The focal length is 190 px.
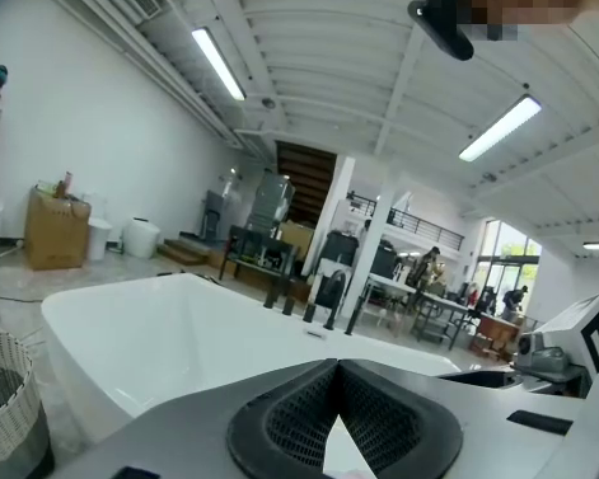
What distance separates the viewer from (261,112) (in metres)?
3.297

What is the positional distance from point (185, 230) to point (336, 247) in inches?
127.88

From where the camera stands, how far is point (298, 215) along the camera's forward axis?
196.77 inches

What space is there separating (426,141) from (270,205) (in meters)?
2.821

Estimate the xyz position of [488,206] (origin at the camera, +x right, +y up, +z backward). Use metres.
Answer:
(3.481, 0.769, -2.583)

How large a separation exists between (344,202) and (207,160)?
3215 mm

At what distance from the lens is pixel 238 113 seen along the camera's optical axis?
11.417 feet

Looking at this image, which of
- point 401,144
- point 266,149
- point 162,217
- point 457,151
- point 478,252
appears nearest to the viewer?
point 457,151

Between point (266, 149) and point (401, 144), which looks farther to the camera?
point (266, 149)

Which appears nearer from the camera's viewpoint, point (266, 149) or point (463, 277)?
point (266, 149)

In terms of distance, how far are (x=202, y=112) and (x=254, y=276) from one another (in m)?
3.016

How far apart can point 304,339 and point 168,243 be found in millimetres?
3755

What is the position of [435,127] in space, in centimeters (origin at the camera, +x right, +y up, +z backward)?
(170.9, 156.8, -202.2)

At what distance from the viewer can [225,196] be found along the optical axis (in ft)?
16.704

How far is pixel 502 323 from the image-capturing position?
206.6 cm

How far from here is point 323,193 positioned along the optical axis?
4.612 meters

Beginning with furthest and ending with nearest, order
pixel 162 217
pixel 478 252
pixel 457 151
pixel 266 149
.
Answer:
pixel 478 252 > pixel 266 149 > pixel 162 217 > pixel 457 151

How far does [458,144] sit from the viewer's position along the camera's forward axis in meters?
2.036

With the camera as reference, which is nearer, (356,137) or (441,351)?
(441,351)

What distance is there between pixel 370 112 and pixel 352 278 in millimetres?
2513

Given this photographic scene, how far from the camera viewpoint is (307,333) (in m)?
0.790

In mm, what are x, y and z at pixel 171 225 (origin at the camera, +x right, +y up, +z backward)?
(-2564, 329, -3654)

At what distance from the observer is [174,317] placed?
30.96 inches
